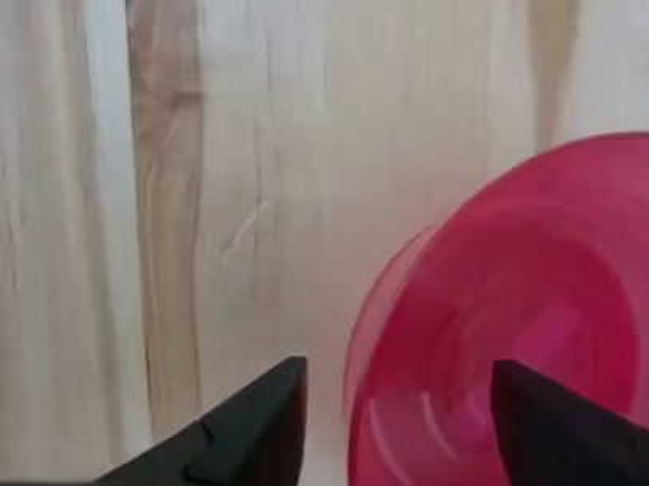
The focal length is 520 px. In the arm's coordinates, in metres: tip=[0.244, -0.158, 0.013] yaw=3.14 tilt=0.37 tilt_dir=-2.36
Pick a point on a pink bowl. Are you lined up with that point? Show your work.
Pink bowl: at (624, 271)
Going straight down, the gripper lands at: (372, 358)
Offset right in the picture: about 0.068 m
Offset up in the picture: about 0.022 m
Picture right, in the arm's axes = (cos(yaw), sin(yaw)) = (cos(3.14), sin(3.14)) = (-1.000, 0.002)
Picture up, in the arm's axes = (-sin(yaw), cos(yaw)) = (-0.002, -1.000)
Move = offset right * picture right + offset up * picture up = 0.068 * (-1.000, 0.002) + 0.022 * (-0.002, -1.000) = (-0.068, -0.022) m
Goal = tip + move = (0.244, -0.158) + (-0.068, -0.022) = (0.176, -0.180) m
Distance to move = sqrt((-0.068)^2 + (-0.022)^2) = 0.071 m
Lined up (within 0.02 m)? 0.071 >= 0.02, so no
